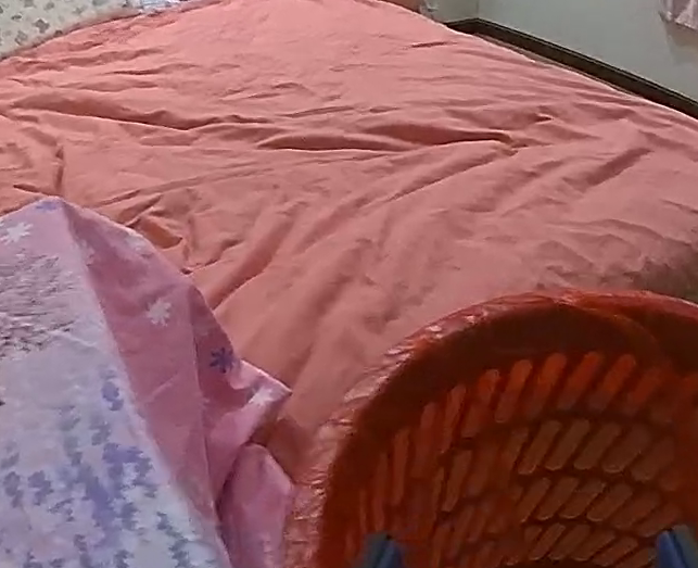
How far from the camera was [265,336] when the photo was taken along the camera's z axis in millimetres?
651

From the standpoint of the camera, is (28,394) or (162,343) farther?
(162,343)

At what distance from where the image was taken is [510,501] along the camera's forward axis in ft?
1.21

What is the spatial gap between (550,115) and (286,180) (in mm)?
466

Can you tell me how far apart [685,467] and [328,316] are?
1.340ft

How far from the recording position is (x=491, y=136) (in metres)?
1.02

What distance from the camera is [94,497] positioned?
0.743 ft

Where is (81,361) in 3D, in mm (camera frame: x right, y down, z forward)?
(-123, 30, 286)

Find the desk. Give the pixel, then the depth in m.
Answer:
[80, 507], 0.223 m

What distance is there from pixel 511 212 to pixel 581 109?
398 mm

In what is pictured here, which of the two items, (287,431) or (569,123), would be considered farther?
(569,123)

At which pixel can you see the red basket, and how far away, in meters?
(569,442), 0.349 meters

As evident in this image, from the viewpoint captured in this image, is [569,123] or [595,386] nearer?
[595,386]

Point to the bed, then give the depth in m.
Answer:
[319, 171], 0.950 m

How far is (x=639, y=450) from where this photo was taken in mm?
337

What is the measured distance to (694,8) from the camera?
79.16 inches

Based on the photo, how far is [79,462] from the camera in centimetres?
24.1

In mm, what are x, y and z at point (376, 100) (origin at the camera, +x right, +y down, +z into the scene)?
(36, -320, 1145)

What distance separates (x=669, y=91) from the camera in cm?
228.2

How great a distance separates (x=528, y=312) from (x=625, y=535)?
186 millimetres
